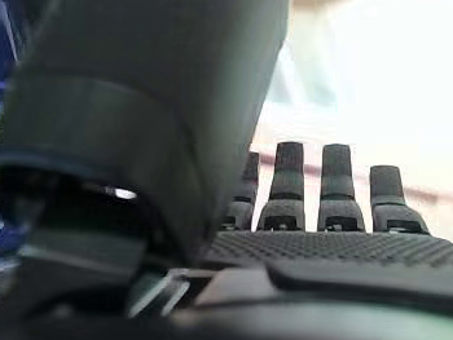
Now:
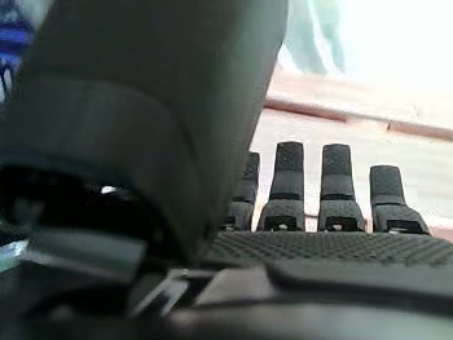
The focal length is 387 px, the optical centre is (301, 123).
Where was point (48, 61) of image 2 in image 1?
on the gripper
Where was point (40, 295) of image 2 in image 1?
on the gripper
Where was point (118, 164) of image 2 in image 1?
on the gripper
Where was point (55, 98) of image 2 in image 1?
on the gripper
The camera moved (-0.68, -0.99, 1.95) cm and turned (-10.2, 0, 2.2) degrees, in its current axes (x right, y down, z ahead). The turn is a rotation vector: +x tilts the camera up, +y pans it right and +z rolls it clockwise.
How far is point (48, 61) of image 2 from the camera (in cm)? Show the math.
Match in image 1: it moves with the camera, so can't triangulate
Estimated depth ≈ 4.8 cm
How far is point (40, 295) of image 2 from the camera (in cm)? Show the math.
Match in image 1: it moves with the camera, so can't triangulate
Estimated depth ≈ 4.8 cm
